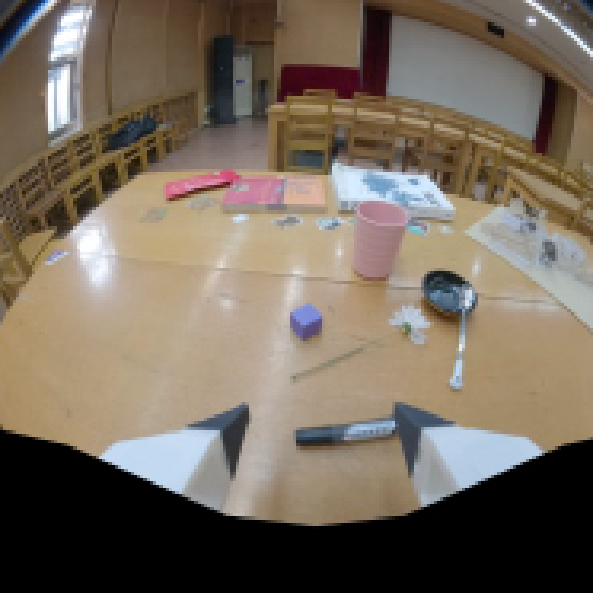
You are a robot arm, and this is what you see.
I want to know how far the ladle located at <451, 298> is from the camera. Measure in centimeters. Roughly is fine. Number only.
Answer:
38
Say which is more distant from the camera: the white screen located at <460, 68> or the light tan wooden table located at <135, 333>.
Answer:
white screen
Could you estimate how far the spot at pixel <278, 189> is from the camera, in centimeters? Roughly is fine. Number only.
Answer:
62
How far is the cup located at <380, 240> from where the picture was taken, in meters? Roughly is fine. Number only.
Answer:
0.37
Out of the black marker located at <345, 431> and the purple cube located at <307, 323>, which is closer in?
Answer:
black marker
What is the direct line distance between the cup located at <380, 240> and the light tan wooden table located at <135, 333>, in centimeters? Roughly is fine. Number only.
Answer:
37
